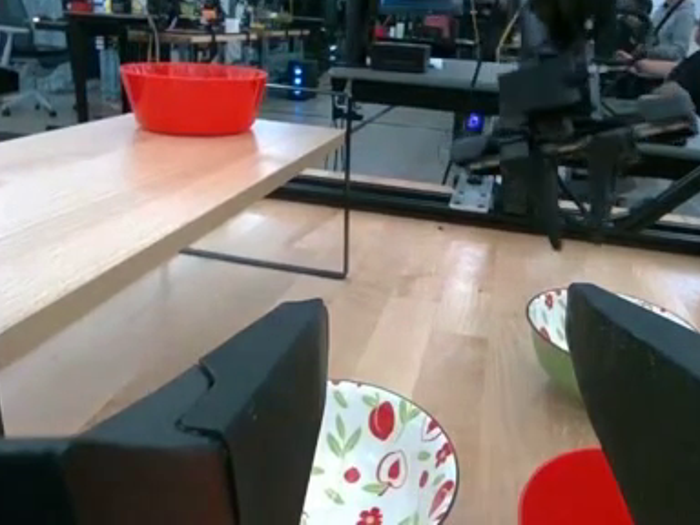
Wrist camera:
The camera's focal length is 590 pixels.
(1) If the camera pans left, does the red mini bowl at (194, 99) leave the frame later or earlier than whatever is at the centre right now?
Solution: later
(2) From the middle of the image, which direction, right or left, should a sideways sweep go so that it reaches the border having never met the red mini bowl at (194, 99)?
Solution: right
